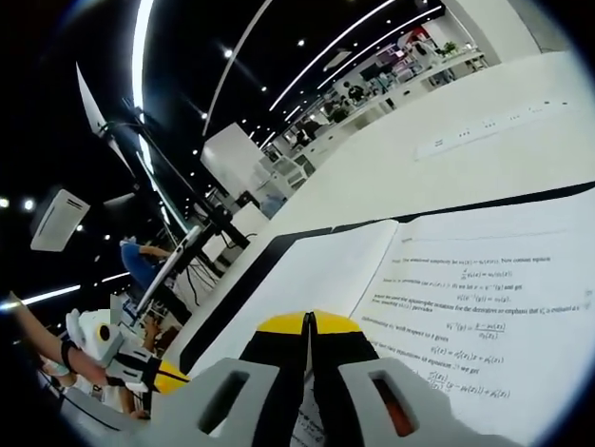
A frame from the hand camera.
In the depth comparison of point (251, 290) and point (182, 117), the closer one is point (251, 290).
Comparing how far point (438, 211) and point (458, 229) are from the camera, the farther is point (438, 211).
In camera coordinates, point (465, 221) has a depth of 3.9in.
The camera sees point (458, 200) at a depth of 4.9in.
